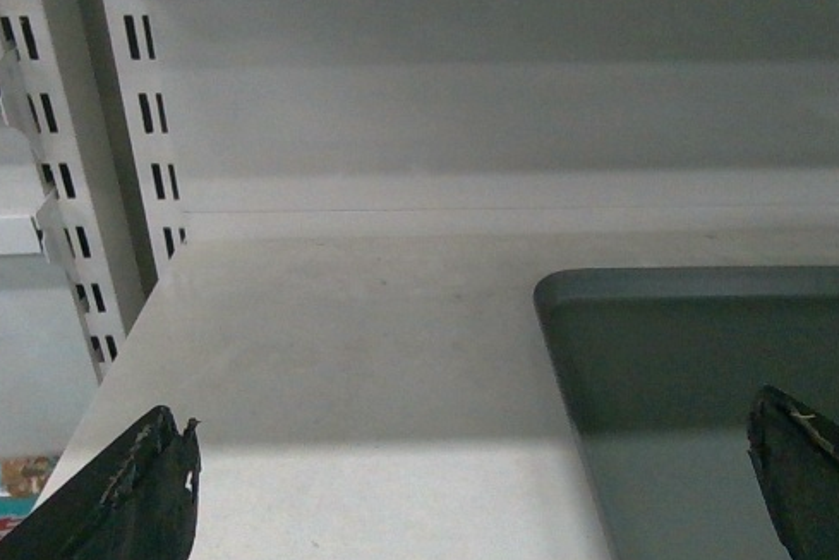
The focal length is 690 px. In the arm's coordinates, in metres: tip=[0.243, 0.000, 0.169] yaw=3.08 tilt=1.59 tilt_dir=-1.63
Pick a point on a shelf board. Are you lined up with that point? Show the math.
Shelf board: pixel (352, 353)
Where the gripper would land if it went straight down: below the picture
Offset right in the picture ≈ -0.032 m
Offset up in the picture ≈ 0.231 m
Picture right, in the arm's axes = (cos(yaw), sin(yaw)) = (cos(3.08), sin(3.08)) = (-0.998, 0.062)
Picture up, in the arm's axes = (-sin(yaw), cos(yaw)) = (-0.062, -0.998)
Move = offset right · picture right + offset up · picture up = -0.032 · (-0.998, 0.062) + 0.231 · (-0.062, -0.998) = (0.018, -0.233) m
Target = tip + move = (0.243, 0.000) + (0.018, -0.233) = (0.261, -0.233) m
Length of the move = √(0.018² + (-0.233)²) = 0.234 m
Lined up (within 0.02 m)? 0.234 ≥ 0.02, so no
